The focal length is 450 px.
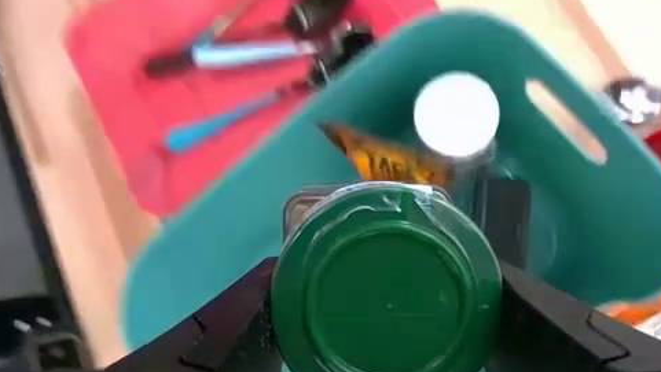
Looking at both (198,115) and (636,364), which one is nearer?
(636,364)

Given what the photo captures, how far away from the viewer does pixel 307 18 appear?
1.233 feet

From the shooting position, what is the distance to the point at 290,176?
11.38 inches

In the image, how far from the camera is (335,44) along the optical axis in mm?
369

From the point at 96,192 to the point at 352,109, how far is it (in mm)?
276

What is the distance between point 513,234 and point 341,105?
12.2 cm

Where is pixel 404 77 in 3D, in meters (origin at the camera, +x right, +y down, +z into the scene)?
(0.045, -0.065, 0.273)

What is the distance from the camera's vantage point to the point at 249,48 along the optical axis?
391 mm

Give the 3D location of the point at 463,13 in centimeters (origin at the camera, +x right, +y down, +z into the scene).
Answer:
(7.1, -9.2, 23.9)

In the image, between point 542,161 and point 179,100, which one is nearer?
point 542,161

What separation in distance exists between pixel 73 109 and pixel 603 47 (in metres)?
0.467

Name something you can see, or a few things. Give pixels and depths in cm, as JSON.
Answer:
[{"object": "green-capped spice jar", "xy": [384, 299], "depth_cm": 8.1}]

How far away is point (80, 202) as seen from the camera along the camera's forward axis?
1.376 feet

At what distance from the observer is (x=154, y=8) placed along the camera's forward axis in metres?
0.436

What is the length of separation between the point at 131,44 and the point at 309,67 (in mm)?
183

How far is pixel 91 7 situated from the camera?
460 millimetres

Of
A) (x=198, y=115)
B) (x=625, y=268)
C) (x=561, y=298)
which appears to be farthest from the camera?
(x=198, y=115)

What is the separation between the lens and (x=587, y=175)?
0.256m
